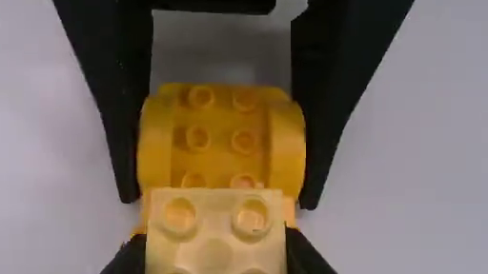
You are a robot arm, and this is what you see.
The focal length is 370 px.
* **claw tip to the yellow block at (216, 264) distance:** 1.4 centimetres
